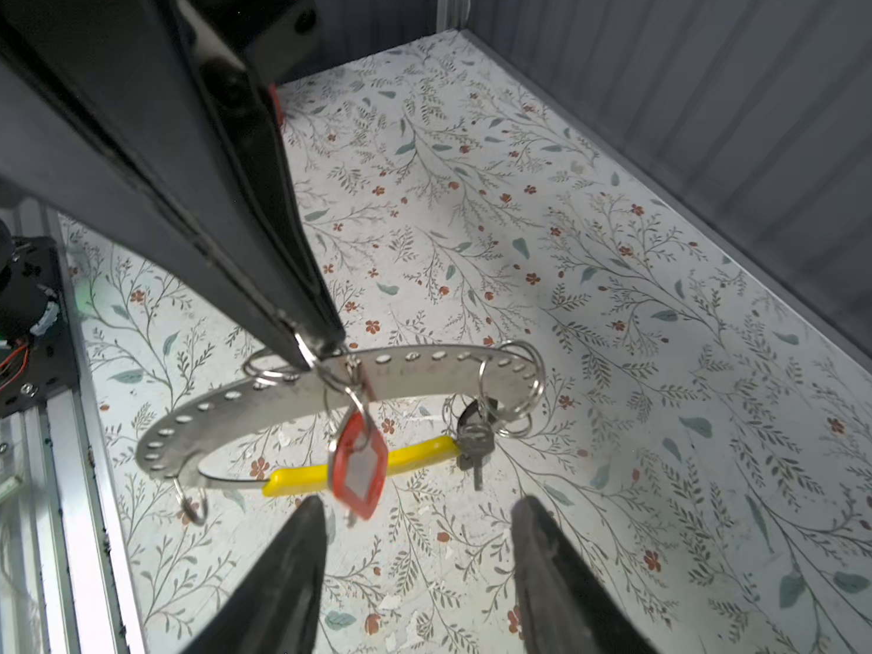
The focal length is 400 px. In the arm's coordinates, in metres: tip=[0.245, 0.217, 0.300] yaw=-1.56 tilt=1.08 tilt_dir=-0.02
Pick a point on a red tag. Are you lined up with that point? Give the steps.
Red tag: at (360, 468)
Where the gripper would land if it went straight down: (401, 569)
Error right in the picture ≈ -0.016 m
Error up in the picture ≈ 0.012 m
Picture right, in the arm's axes = (cos(yaw), sin(yaw)) = (cos(-1.56), sin(-1.56)) = (0.011, -1.000)
Picture up, in the arm's axes = (-sin(yaw), cos(yaw)) = (1.000, 0.011)
Move = error right × picture right + error up × picture up = -0.016 × (0.011, -1.000) + 0.012 × (1.000, 0.011) = (0.012, 0.016) m
Goal = tip + move = (0.245, 0.217) + (0.012, 0.016) = (0.257, 0.233) m
Distance to move = √(0.012² + 0.016²) = 0.02000 m
Lined up (within 0.02 m)? 0.02000 ≥ 0.02, so no
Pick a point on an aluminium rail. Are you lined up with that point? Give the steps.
Aluminium rail: at (56, 449)
Where the gripper would land if it went straight down: (401, 569)
Error right in the picture ≈ -0.325 m
Error up in the picture ≈ 0.091 m
Picture right, in the arm's axes = (cos(yaw), sin(yaw)) = (cos(-1.56), sin(-1.56)) = (0.011, -1.000)
Picture up, in the arm's axes = (-sin(yaw), cos(yaw)) = (1.000, 0.011)
Move = error right × picture right + error up × picture up = -0.325 × (0.011, -1.000) + 0.091 × (1.000, 0.011) = (0.087, 0.326) m
Goal = tip + move = (0.245, 0.217) + (0.087, 0.326) = (0.332, 0.543) m
Distance to move = √(0.087² + 0.326²) = 0.337 m
Lined up (within 0.02 m)? 0.337 ≥ 0.02, so no
